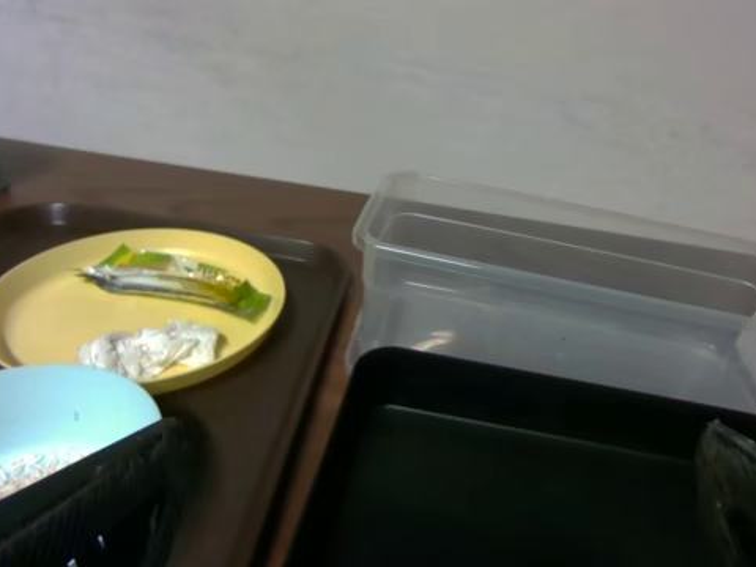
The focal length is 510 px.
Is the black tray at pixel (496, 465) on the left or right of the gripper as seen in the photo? right
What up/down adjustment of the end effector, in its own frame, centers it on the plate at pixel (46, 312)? Down 8.7 centimetres.
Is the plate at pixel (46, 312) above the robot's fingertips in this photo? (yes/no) Yes.
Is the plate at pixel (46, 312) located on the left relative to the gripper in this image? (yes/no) Yes.
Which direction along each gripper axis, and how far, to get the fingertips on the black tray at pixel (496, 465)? Right 3.5 centimetres, down 15.1 centimetres, forward 15.5 centimetres.
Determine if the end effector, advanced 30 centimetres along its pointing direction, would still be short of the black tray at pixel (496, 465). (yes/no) No.
